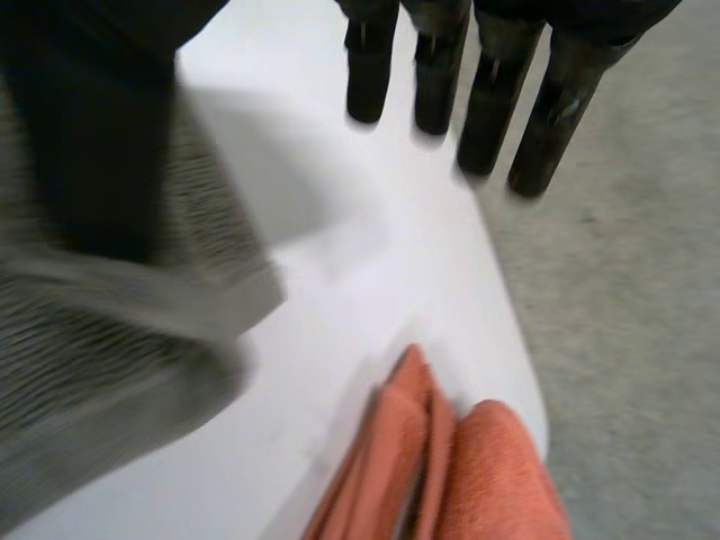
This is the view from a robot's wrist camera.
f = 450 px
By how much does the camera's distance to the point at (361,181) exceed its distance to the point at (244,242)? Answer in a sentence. Relative to the point at (244,242), the point at (361,181) is further back by 0.102 m.
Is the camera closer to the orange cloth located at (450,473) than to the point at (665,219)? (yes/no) Yes.
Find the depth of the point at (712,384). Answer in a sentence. The depth of the point at (712,384) is 0.456 m.
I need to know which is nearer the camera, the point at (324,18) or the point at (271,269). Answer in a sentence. Depth-wise, of the point at (324,18) and the point at (271,269), the nearer is the point at (271,269).
